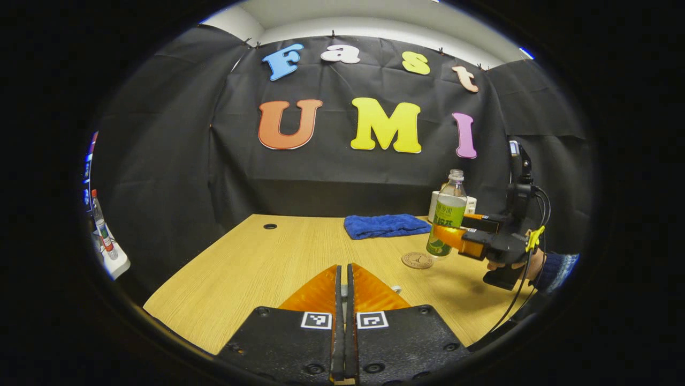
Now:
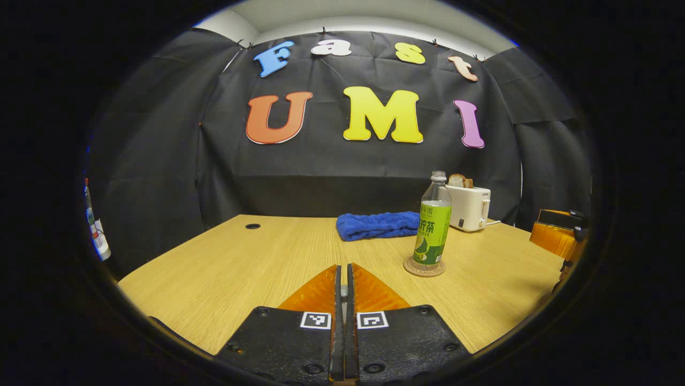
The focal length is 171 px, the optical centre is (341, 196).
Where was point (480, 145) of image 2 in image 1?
[473, 155]
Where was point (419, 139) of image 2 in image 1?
[418, 150]
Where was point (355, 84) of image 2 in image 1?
[363, 94]
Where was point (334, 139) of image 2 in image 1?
[342, 148]
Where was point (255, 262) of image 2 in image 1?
[285, 260]
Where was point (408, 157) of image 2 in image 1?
[407, 166]
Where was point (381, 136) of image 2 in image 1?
[384, 146]
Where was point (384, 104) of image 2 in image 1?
[388, 116]
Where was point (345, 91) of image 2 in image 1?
[354, 102]
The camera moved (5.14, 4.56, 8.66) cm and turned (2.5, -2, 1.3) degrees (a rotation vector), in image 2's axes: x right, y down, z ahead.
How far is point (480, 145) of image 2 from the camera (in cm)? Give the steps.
Same point in image 1: (473, 155)
Lens distortion: too large to triangulate
Depth ≈ 58.1 cm
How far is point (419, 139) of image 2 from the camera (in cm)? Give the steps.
Same point in image 1: (418, 150)
Lens distortion: too large to triangulate
Depth ≈ 61.7 cm
